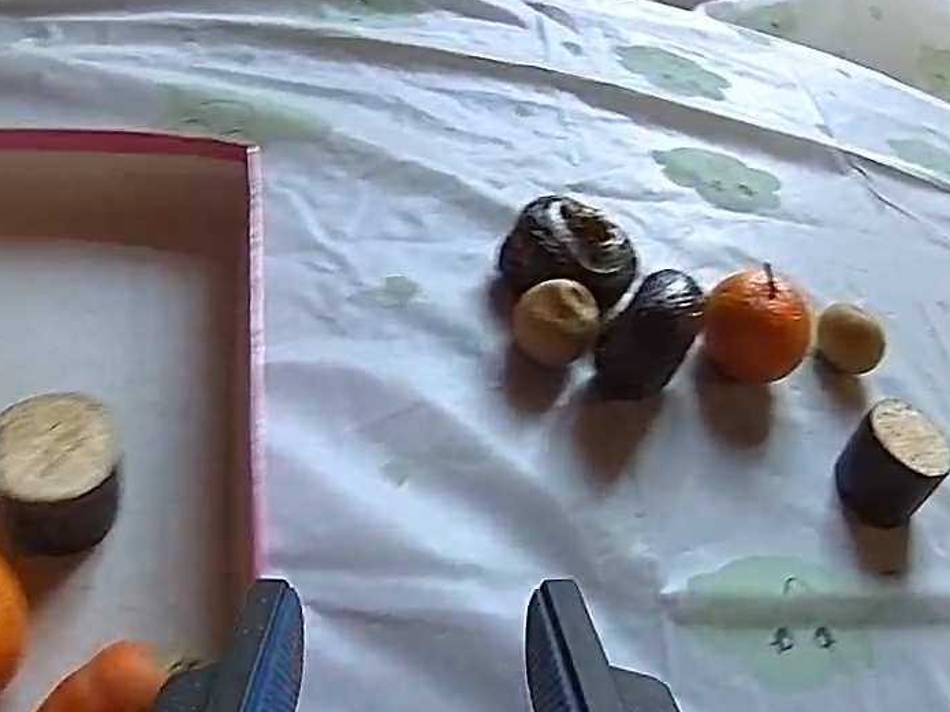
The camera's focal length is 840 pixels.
- If you pan a magnifier upward starting at the photo's bottom edge, which of the wood stump or the small brown fruit at pixel x=555, y=321 does it pass over first?
- the wood stump
- Which side edge of the frame is the wood stump closest to: right or left?
- left
- Taking horizontal pixel position as a number rising toward the right, does the wood stump score higher than the small brown fruit at pixel x=555, y=321?
- no
